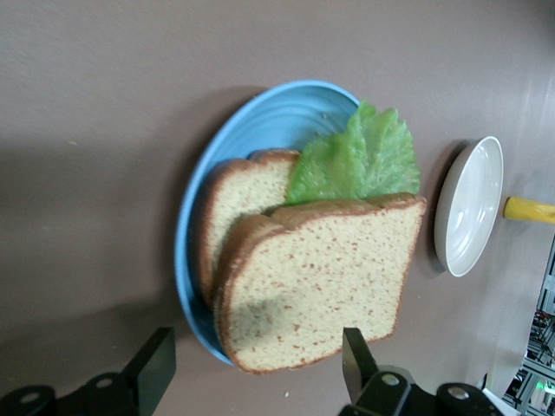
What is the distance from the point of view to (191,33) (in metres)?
0.173

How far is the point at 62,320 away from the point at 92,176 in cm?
7.1

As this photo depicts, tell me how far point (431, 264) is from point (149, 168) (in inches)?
16.20

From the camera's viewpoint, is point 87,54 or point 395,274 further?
point 395,274

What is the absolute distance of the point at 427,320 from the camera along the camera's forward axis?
1.633ft

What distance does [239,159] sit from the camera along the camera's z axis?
191mm

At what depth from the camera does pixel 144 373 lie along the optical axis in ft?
0.391

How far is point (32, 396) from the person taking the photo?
0.324ft

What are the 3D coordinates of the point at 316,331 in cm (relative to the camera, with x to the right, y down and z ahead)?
(2.3, 7.8, 21.9)

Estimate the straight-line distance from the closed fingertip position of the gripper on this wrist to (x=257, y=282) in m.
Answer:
0.031

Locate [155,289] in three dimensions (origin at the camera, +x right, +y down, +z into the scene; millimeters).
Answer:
(-71, 45, 191)

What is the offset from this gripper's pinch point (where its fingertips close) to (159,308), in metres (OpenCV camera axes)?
(-0.061, -0.005, 0.032)

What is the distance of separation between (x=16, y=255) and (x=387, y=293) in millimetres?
217

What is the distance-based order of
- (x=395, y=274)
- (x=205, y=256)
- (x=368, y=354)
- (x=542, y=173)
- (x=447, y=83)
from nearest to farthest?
1. (x=368, y=354)
2. (x=205, y=256)
3. (x=395, y=274)
4. (x=447, y=83)
5. (x=542, y=173)

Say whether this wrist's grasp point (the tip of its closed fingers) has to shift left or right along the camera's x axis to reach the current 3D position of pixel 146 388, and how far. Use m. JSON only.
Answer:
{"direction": "left", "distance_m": 0.038}

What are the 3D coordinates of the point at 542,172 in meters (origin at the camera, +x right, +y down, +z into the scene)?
(0.659, -0.098, 0.837)

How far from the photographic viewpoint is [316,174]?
8.46 inches

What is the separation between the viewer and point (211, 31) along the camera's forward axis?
18.0 cm

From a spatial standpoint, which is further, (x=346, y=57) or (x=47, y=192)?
(x=346, y=57)

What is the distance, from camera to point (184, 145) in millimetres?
184

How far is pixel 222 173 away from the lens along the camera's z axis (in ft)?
0.601

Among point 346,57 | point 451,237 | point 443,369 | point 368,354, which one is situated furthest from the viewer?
point 443,369

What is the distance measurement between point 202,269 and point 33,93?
0.364 feet

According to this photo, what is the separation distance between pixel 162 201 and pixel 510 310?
1089mm

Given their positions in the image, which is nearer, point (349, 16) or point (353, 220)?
point (353, 220)

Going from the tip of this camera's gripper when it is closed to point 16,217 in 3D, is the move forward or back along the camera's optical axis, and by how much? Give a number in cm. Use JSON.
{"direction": "back", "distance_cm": 2.4}

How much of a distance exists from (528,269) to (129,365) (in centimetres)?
120.3
